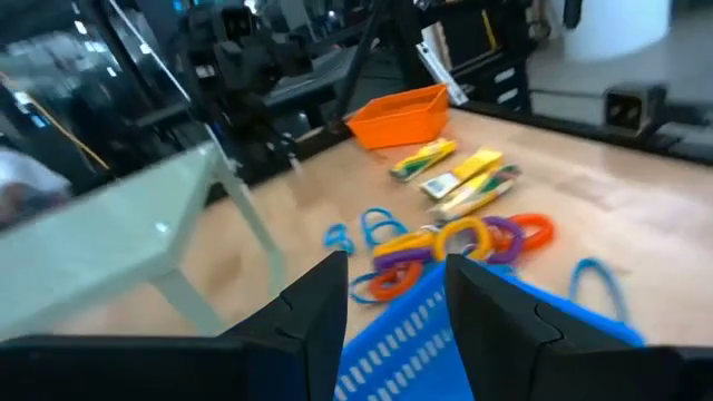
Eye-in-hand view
lens-to-blue basket at <399, 365> distance (cm) = 23
wrist-cam vertical offset from the tool axis to the blue basket at <399, 365> (cm; use signs: + is down) = +12
